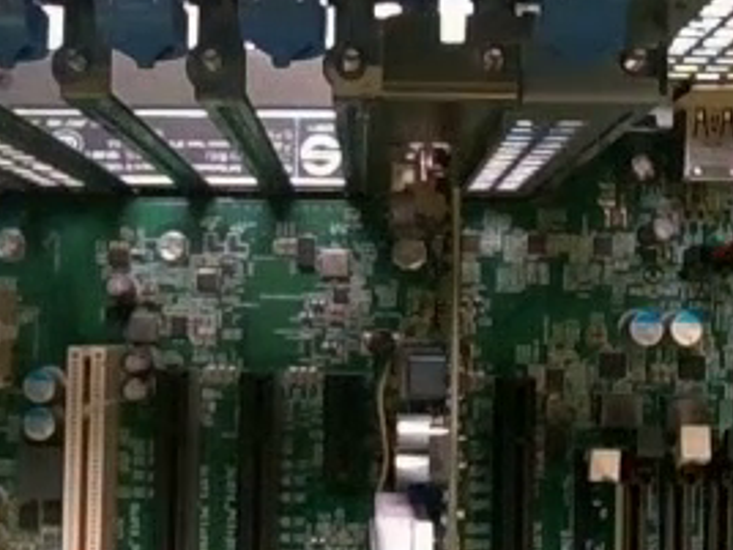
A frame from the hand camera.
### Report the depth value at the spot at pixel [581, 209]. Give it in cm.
26.7 centimetres

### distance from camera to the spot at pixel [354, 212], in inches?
10.5 inches

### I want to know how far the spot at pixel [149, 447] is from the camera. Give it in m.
0.263 metres

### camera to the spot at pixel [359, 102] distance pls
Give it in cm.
16.2 centimetres

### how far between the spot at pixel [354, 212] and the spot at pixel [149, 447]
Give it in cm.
7.7 centimetres

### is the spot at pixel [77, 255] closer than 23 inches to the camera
yes

